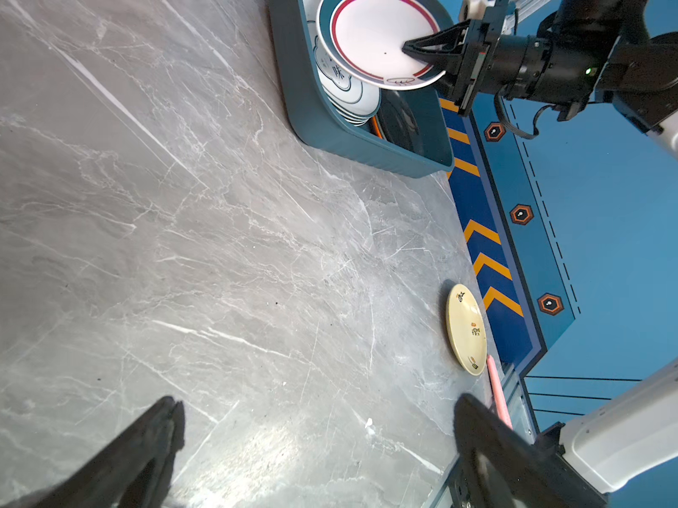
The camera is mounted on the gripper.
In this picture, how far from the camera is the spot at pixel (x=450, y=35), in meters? I'd estimate 0.355 meters.
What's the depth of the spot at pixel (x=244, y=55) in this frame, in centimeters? I'd estimate 31.8 centimeters.
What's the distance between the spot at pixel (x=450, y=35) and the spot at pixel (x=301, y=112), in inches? About 8.2 inches, straight-line.
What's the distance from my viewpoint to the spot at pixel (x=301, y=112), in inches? Around 12.5 inches.
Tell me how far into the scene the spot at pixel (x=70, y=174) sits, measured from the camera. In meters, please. It's 0.179 meters away.
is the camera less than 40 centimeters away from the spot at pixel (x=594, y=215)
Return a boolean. False
